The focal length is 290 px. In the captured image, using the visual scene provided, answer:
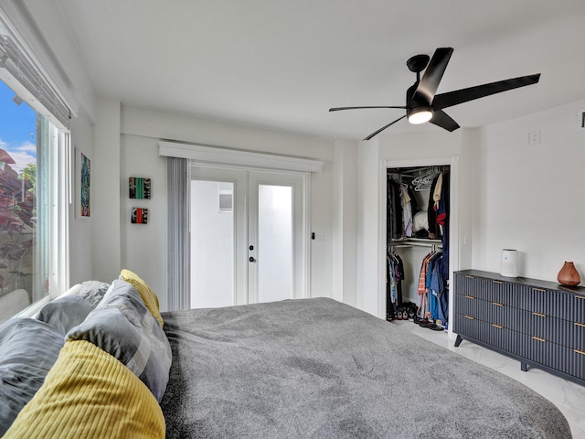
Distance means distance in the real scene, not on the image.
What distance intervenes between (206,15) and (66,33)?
874 mm

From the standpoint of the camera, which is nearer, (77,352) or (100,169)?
(77,352)

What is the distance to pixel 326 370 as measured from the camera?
4.23 ft

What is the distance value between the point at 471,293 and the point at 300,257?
203 centimetres

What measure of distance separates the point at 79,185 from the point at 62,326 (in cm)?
139

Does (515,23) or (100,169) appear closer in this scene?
(515,23)

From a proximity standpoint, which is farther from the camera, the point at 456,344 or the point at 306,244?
the point at 306,244

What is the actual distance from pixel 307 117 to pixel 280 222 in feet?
4.59

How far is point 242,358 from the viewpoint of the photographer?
54.9 inches

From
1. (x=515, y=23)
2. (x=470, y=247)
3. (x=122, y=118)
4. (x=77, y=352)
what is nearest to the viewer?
(x=77, y=352)

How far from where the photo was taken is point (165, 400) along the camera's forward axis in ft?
3.44

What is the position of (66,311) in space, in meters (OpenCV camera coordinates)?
(-0.96, 0.39, 1.25)

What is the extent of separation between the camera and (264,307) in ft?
7.27

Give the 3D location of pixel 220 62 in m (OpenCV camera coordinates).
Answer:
(-0.52, -1.13, 2.12)

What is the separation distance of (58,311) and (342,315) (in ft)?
5.16

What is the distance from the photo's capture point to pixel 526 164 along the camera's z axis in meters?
3.09

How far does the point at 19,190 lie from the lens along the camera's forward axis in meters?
1.47

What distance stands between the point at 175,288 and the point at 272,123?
2.14 metres

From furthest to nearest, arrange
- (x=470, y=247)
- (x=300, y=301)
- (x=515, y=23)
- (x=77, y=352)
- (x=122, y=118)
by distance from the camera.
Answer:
(x=470, y=247), (x=122, y=118), (x=300, y=301), (x=515, y=23), (x=77, y=352)

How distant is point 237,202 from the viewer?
3.62 m

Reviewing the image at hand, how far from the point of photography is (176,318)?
6.40 feet

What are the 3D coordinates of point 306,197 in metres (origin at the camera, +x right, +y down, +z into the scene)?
(0.19, -0.31, 4.00)

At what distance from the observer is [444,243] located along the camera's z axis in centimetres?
364
